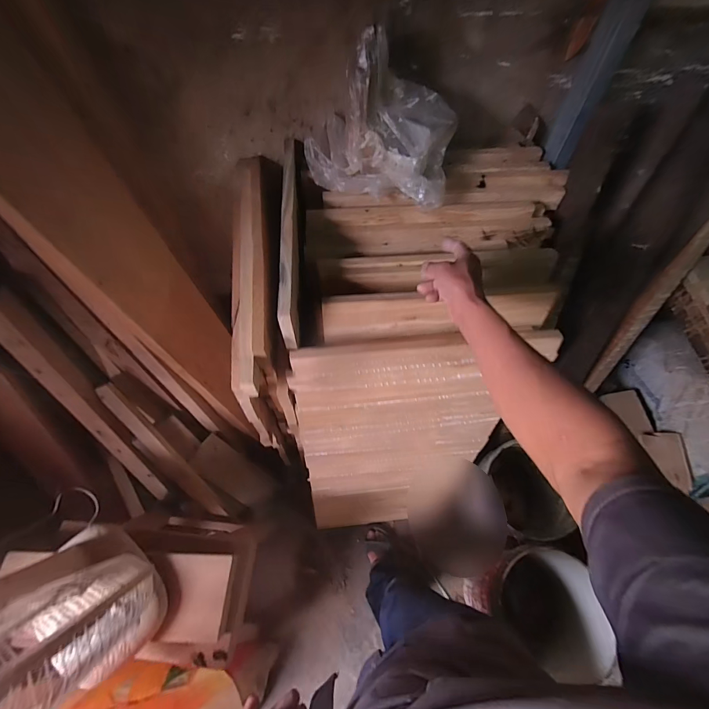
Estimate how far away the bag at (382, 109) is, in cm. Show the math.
Opposite edges: (379, 25), (379, 196)
Actual size ≈ 29.7 cm
Size in pixels = 196 - 25 = 171 px
Focal length ≈ 350 px
Depth = focal length * actual size / size in pixels = 350 * 29.7 / 171 = 60.8 cm
